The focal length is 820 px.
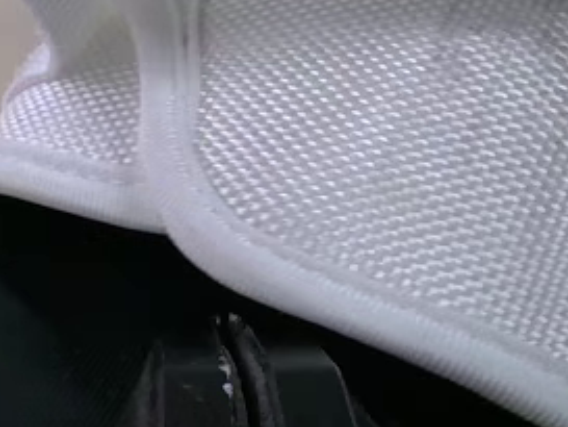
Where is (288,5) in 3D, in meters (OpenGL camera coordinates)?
(0.000, 0.027, -0.111)

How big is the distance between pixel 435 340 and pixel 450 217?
0.050ft

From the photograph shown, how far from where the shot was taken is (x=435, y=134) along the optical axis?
0.100 m

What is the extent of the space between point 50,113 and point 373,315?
5.3cm

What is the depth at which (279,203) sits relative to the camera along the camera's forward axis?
9.0cm

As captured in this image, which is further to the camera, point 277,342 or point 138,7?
point 138,7

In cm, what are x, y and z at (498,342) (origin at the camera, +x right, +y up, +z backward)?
(2.1, -1.3, -8.5)

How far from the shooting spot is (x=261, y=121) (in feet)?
0.321

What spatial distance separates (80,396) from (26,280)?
19 mm

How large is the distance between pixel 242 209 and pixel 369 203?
14 millimetres

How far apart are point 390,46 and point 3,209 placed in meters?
0.056

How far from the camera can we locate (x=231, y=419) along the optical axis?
0.068 m

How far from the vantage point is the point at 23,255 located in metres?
0.108

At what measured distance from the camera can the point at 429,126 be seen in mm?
100

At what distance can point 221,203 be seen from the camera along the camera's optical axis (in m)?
0.090

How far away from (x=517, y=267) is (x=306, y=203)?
2.3cm

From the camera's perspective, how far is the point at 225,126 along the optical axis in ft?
0.319

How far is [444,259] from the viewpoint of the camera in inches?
3.50

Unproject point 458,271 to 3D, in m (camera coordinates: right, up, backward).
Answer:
(0.018, -0.006, -0.088)
